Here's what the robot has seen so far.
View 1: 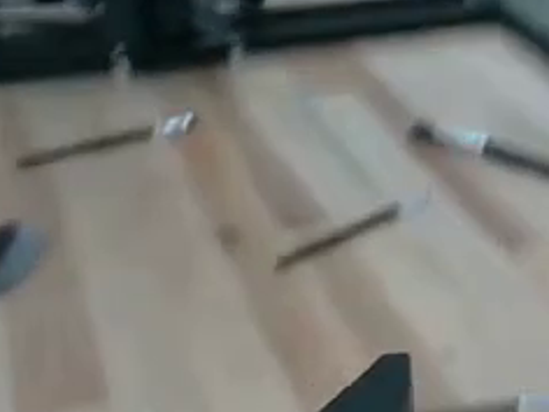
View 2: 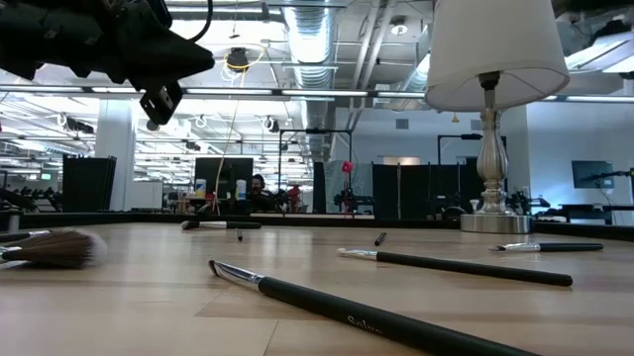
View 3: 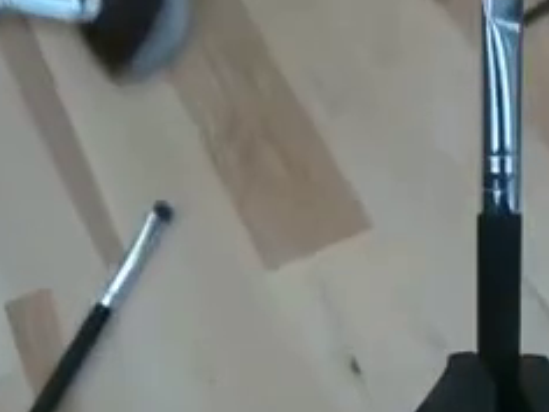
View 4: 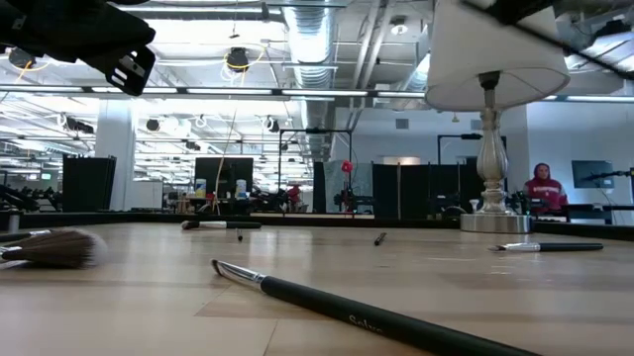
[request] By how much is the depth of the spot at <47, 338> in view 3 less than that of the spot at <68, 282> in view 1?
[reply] 22.6 cm
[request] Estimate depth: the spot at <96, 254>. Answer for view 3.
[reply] 30.0 cm
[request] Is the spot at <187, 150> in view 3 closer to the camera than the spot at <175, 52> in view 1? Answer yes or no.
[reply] yes
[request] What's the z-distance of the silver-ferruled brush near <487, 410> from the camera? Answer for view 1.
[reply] 39.8 cm
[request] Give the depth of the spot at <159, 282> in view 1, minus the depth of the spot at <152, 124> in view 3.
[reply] 16.6 cm
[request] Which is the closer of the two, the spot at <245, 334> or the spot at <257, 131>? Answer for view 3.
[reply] the spot at <245, 334>
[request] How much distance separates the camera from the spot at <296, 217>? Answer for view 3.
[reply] 30.5 cm
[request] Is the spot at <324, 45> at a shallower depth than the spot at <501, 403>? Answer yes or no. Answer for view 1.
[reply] no
